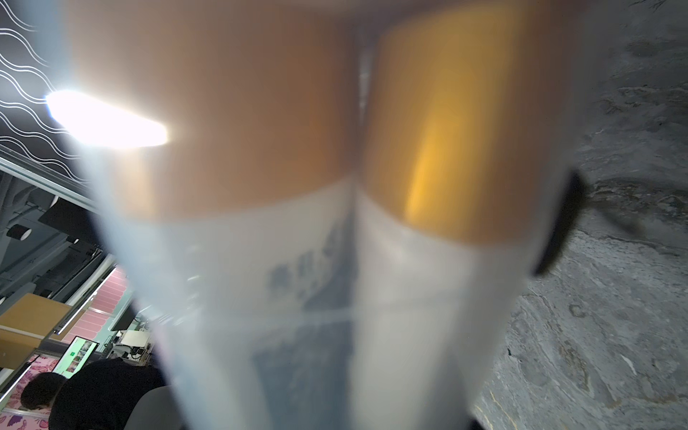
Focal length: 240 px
Camera-to-point (578,341) range, in cm? Roughly is fine. Don't use digits. -> Twenty-five centimetres
Which object has the greater depth, point (593,397) or point (540,294)? -> Point (540,294)
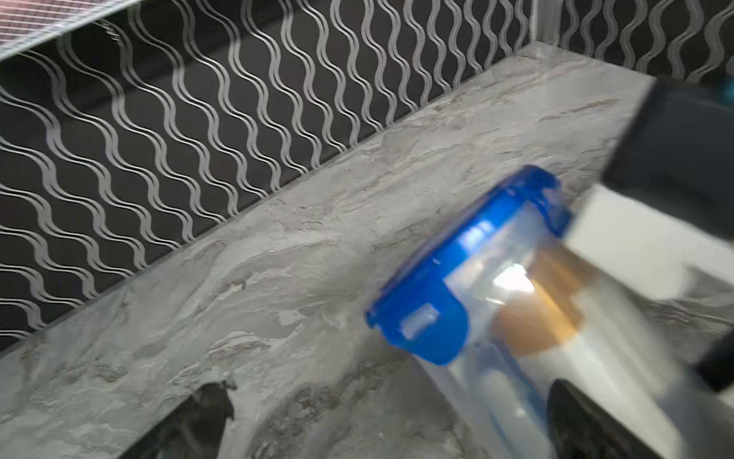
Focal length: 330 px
Camera-to-point (53,282) range, in cm? Roughly is fine. Don't use digits. -> Fifty-three centimetres
Which object has the greater depth, point (402,386) or point (620,216)? -> Point (402,386)
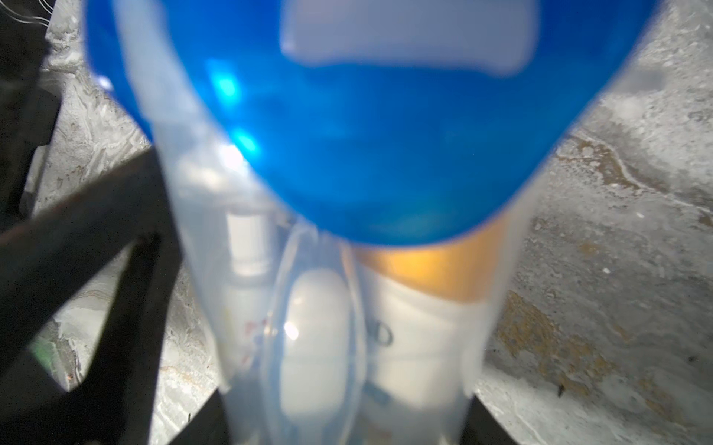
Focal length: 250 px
Camera-to-point (83,345) range, in cm? Roughly is fine. Don't use digits. -> Twenty-six centimetres
